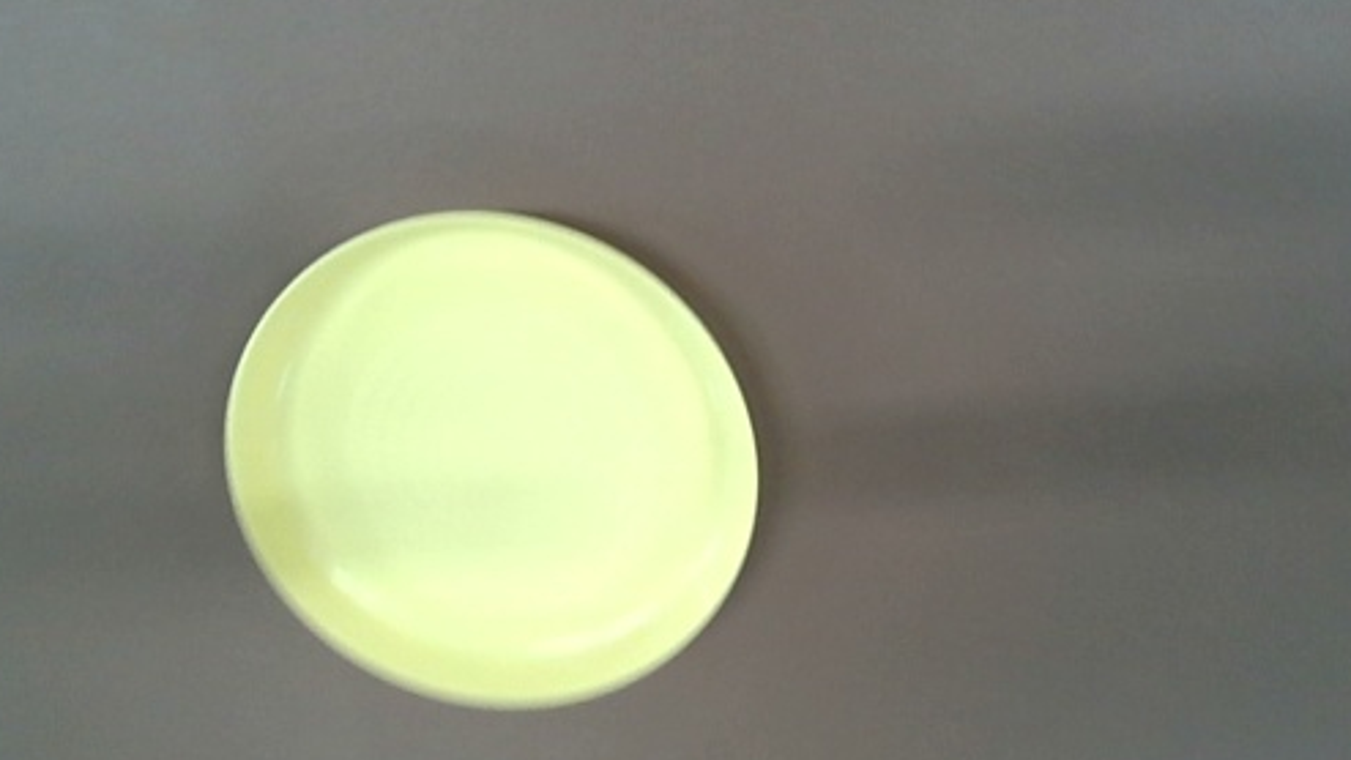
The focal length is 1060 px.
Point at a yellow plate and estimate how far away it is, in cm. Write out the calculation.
Location: (490, 444)
Endpoints: (228, 460), (756, 460)
Size in the image = 756 - 228 = 528 px
True size ≈ 18.4 cm
Distance = focal length * true size / size in the image = 1060 * 18.4 / 528 = 36.9 cm
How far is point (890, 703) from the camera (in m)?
0.404
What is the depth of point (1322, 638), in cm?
38.2
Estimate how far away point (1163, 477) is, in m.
0.363
